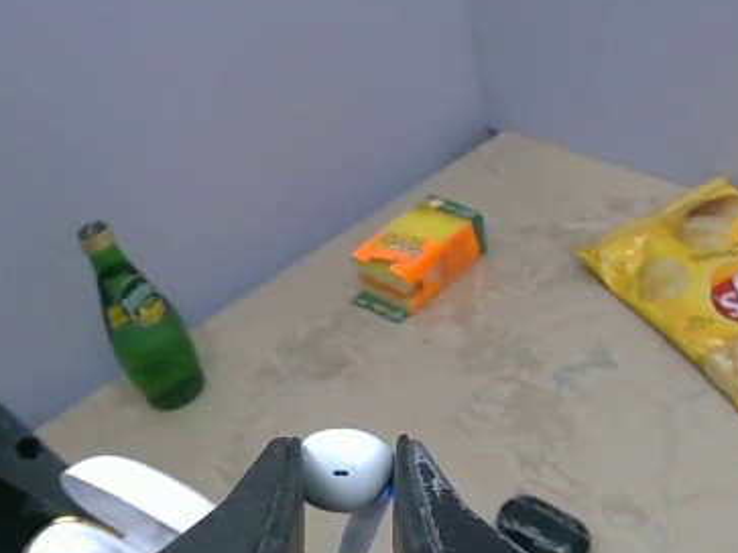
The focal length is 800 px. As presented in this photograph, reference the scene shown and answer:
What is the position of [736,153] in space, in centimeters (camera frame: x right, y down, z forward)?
(34.5, -11.4, 76.6)

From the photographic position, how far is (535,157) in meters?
0.945

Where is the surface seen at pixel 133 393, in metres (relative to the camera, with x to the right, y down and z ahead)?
(-0.231, 0.115, 0.773)

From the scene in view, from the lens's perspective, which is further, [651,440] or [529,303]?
[529,303]

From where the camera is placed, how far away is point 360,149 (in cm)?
93.3

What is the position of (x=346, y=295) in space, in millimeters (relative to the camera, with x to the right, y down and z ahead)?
(-23, 21, 816)

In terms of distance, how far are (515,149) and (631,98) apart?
0.165 m

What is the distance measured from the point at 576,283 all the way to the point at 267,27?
390 millimetres

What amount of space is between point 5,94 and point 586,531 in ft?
1.891

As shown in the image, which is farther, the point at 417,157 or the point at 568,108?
the point at 417,157

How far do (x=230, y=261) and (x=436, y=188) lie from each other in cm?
25.2

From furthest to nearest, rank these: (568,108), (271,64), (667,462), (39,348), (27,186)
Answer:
(568,108)
(271,64)
(39,348)
(27,186)
(667,462)

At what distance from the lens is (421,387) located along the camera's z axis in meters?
0.686

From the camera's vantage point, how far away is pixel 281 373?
0.744 meters

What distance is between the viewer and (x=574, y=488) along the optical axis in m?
0.568

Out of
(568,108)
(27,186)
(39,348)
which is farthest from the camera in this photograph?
(568,108)

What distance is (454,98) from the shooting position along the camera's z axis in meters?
0.996

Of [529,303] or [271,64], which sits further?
[271,64]

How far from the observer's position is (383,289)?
0.779m

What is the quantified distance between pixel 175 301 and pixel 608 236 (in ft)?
1.454

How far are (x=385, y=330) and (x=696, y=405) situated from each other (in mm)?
285

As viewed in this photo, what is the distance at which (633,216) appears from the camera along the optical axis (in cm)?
81.0

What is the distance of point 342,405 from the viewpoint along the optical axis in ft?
2.270
